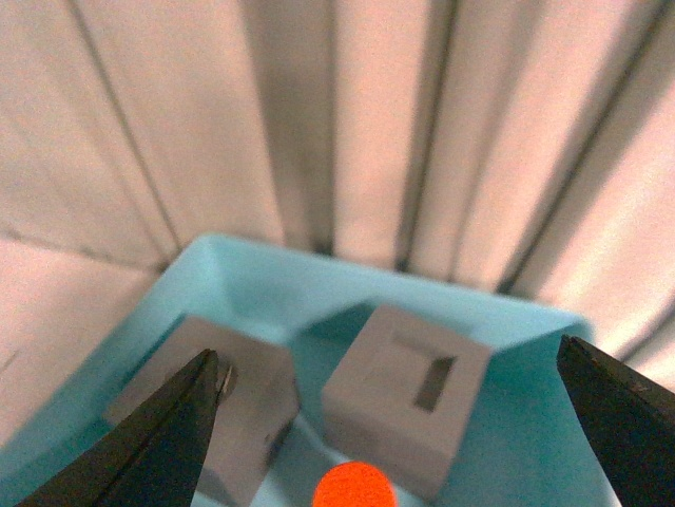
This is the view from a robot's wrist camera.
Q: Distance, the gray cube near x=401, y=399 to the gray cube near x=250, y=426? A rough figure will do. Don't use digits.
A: Ninety-seven millimetres.
